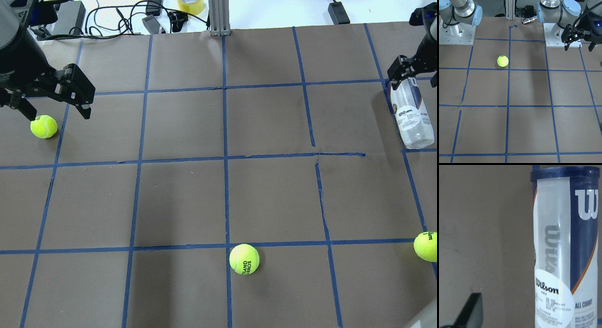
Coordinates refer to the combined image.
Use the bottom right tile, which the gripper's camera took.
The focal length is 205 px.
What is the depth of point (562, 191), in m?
0.202
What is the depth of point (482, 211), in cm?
26.8
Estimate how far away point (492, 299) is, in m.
0.283
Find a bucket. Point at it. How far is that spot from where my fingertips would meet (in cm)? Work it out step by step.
Where the fingertips would meet: pixel (543, 296), depth ≈ 16.0 cm
Bucket: pixel (566, 249), depth ≈ 20.7 cm
Ahead = object depth − fingertip depth = 20.7 − 16.0 = 4.7 cm
Right of the fingertips ≈ 2.7 cm
Down from the fingertips ≈ -3.1 cm
Distance = √(ahead² + right² + down²) = √(4.7² + 2.7² + (-3.1)²) = 6.2 cm
